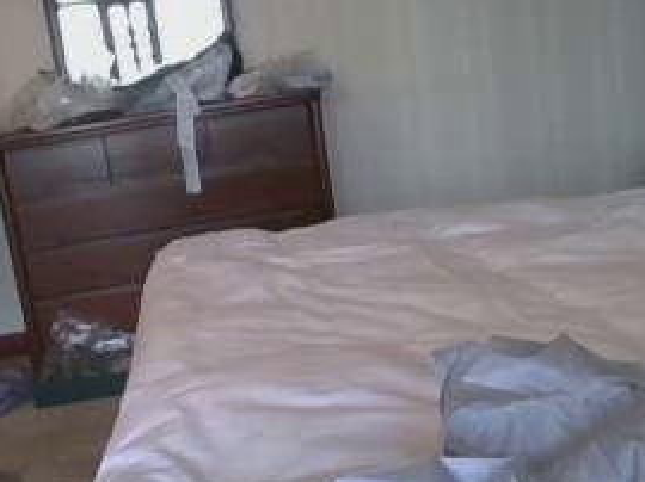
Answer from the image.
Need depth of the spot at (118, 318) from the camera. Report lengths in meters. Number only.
3.36

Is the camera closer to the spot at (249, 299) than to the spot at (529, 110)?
Yes

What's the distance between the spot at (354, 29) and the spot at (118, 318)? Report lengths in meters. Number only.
1.49

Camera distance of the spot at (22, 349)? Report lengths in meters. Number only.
3.80

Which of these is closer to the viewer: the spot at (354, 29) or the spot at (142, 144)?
spot at (142, 144)

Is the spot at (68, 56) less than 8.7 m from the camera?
Yes

